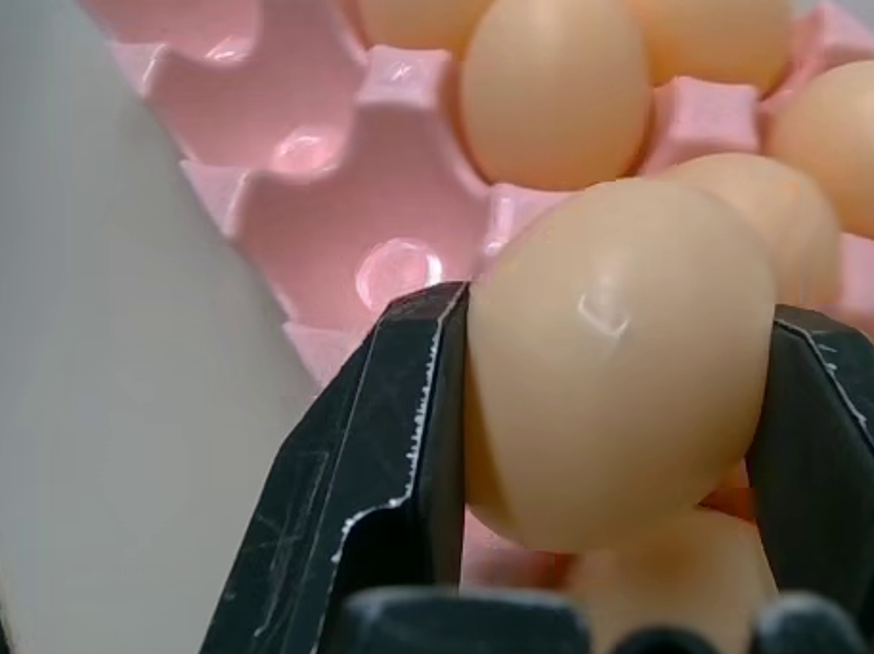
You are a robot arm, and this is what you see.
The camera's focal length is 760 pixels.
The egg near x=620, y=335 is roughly three centimetres across.
